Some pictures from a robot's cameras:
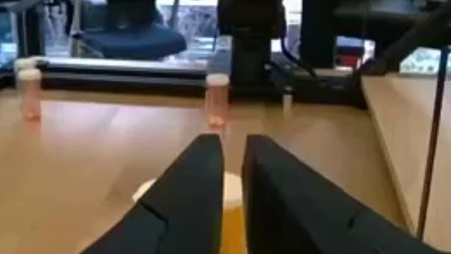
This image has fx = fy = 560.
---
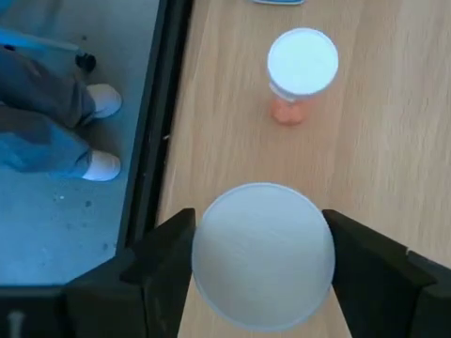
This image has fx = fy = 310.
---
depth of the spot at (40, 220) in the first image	19 inches
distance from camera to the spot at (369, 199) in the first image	21 inches
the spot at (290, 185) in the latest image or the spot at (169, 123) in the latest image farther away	the spot at (169, 123) in the latest image
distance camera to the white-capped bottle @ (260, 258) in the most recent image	4 inches
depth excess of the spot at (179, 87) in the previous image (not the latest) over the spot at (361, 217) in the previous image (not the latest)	28 inches
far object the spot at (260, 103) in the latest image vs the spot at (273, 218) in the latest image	the spot at (260, 103) in the latest image
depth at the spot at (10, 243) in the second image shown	45 inches
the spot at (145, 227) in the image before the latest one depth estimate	3 inches
